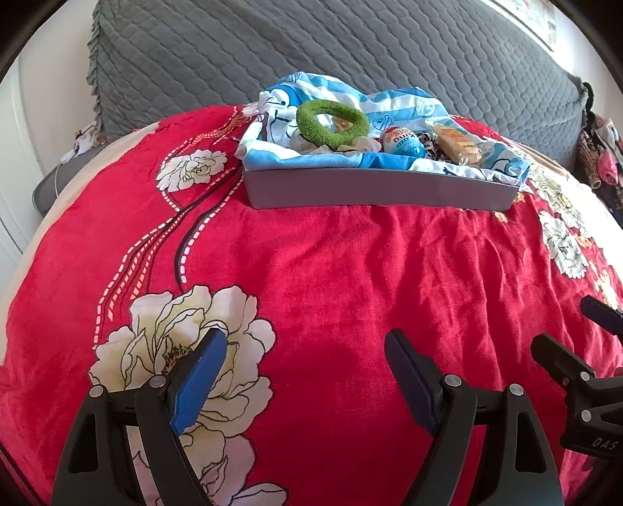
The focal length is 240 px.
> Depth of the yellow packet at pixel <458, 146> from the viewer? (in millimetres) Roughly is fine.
216 millimeters.
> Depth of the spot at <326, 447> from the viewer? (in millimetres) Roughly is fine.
93 millimeters.
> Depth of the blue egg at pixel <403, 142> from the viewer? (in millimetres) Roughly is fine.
216 millimeters.
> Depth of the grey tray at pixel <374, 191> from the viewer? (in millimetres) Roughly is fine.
203 millimeters.
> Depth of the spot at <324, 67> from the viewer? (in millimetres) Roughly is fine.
448 millimeters.
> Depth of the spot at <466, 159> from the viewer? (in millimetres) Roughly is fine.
212 millimeters.
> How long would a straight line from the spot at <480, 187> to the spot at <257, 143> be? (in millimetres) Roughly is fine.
219 millimeters.
